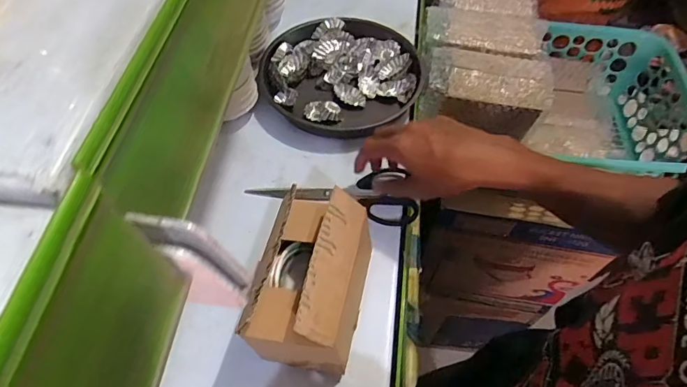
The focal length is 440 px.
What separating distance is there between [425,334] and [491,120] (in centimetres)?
87.1

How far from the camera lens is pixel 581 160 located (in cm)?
64.1

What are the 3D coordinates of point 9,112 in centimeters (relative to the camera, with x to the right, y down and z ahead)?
(-7.9, -1.9, 10.5)

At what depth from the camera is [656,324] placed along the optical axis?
27.1 centimetres

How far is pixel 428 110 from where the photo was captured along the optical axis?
2.025 ft

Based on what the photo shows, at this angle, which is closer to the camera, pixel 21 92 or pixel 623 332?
pixel 21 92

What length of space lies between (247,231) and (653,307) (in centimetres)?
37.8

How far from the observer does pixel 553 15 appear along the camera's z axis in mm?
823

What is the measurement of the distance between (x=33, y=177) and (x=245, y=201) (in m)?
0.423

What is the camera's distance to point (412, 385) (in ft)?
1.740

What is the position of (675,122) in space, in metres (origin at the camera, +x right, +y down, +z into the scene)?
(0.563, -0.120, 0.752)

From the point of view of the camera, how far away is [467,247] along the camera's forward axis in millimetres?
856

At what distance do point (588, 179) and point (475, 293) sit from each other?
27.30 inches

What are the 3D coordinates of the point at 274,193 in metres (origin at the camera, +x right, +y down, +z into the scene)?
(-0.081, 0.000, 0.519)

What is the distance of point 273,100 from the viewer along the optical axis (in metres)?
0.593

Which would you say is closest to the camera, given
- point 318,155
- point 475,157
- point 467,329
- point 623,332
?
point 623,332

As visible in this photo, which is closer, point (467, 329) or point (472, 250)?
point (472, 250)

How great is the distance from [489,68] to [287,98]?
0.898 feet

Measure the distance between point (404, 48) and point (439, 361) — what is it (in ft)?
3.614

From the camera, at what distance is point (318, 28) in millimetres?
648

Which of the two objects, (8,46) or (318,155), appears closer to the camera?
(8,46)

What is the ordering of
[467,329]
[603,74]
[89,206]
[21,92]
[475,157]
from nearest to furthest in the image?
[89,206], [21,92], [475,157], [603,74], [467,329]

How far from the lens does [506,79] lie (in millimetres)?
590
